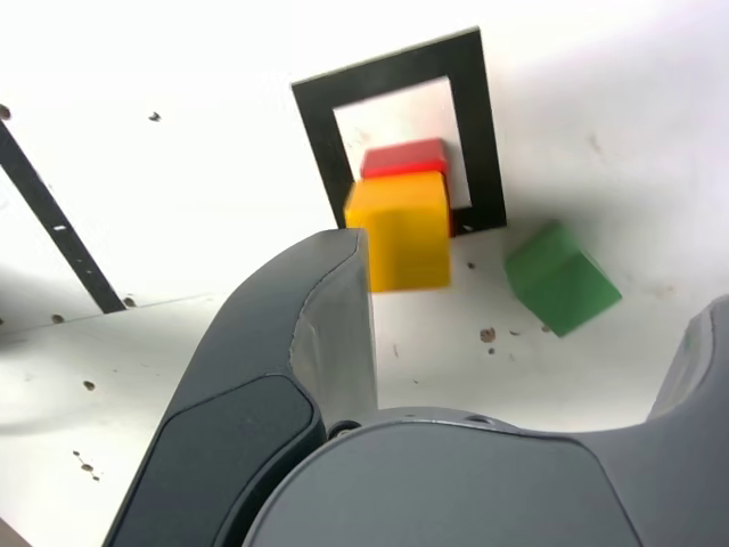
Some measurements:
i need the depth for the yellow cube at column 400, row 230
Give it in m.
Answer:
0.179 metres.
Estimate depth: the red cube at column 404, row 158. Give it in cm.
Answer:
21.5 centimetres.
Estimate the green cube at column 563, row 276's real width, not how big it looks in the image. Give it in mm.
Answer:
39 millimetres.
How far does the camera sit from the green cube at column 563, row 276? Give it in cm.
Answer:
22.8 centimetres.
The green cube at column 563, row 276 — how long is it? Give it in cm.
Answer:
5.6 centimetres.
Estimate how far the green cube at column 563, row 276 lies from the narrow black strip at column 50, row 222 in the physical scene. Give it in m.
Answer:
0.315 metres.
